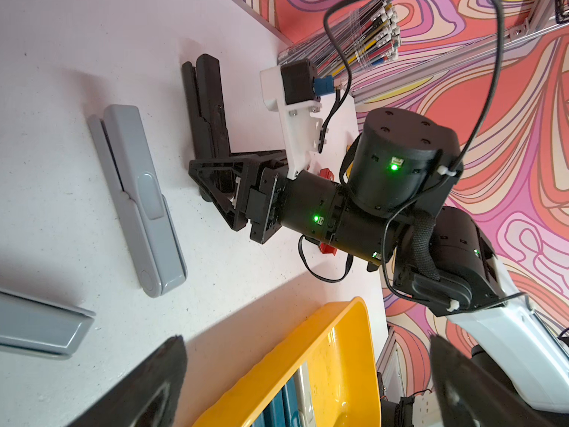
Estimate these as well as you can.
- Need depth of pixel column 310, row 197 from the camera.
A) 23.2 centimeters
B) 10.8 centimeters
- A)
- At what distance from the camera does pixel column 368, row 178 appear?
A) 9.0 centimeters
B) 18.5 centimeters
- B)
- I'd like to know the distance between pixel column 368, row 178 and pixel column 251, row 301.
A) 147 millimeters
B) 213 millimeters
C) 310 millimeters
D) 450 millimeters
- B)
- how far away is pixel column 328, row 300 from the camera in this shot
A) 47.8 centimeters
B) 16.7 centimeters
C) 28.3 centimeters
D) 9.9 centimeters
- A)
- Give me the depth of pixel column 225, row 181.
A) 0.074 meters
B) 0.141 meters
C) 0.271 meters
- C)
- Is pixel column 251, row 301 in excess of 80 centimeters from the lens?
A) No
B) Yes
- A)
